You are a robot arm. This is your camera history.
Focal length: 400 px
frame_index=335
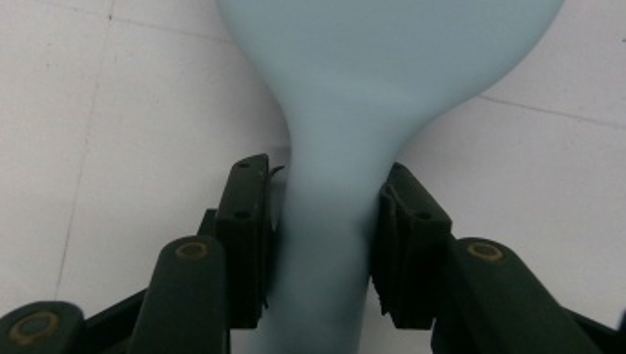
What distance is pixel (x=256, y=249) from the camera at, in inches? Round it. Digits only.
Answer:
3
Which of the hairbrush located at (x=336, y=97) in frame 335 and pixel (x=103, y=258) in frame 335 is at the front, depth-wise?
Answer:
hairbrush located at (x=336, y=97) in frame 335
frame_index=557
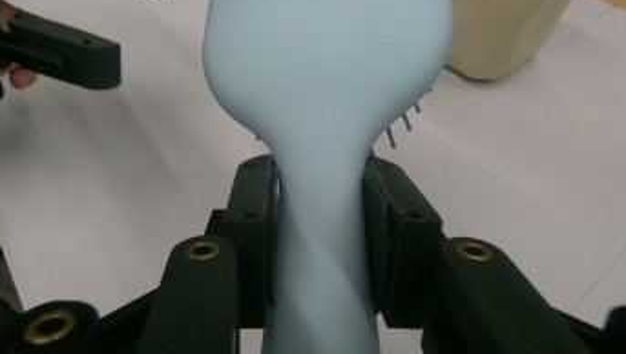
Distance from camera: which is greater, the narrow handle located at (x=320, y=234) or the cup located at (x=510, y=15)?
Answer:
cup
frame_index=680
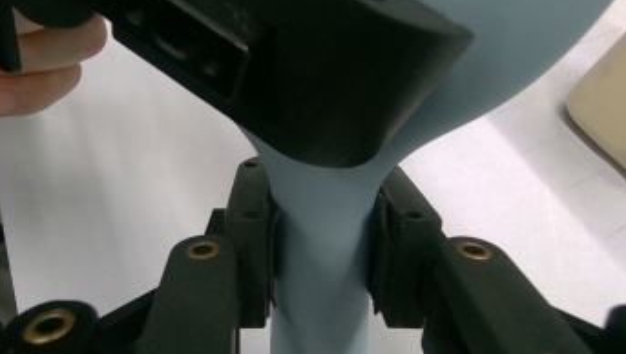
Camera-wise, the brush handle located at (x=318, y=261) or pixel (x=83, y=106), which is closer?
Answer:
brush handle located at (x=318, y=261)
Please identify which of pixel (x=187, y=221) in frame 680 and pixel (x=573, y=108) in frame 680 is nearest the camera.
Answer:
pixel (x=187, y=221) in frame 680
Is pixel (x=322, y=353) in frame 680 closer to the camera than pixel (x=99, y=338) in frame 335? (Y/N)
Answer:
N
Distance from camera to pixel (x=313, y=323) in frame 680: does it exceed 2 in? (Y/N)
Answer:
Y
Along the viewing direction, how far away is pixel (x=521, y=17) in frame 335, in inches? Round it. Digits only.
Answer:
3
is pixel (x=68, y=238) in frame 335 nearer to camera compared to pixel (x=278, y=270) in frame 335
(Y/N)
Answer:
N
